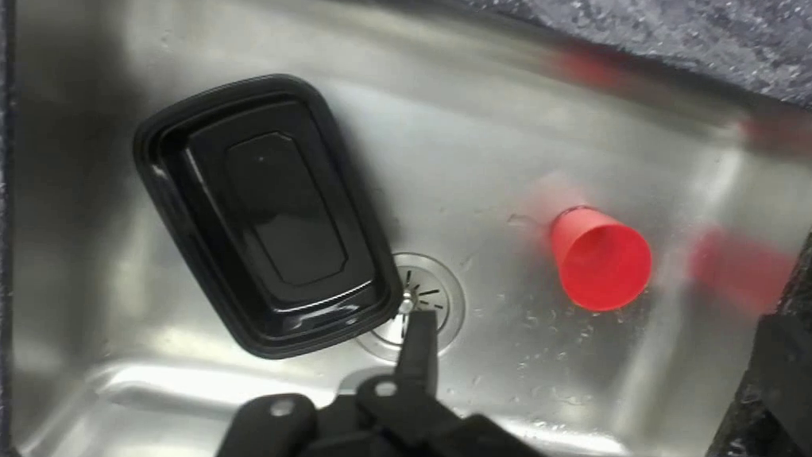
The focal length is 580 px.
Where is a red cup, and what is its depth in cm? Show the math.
Position in the image: (603, 258)
Edge pixels: (587, 206), (618, 308)
Span in pixels = √((618 - 587)² + (308 - 206)²) = 107 px
True span ≈ 9.6 cm
Depth = focal length × true span / span in pixels = 580 × 9.6 / 107 = 52.0 cm
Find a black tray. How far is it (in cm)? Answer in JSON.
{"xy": [269, 211], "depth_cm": 50.3}
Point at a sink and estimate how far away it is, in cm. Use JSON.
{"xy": [476, 131], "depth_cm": 50.3}
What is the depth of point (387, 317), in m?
0.503
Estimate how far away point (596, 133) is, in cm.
51.6
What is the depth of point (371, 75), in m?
0.473
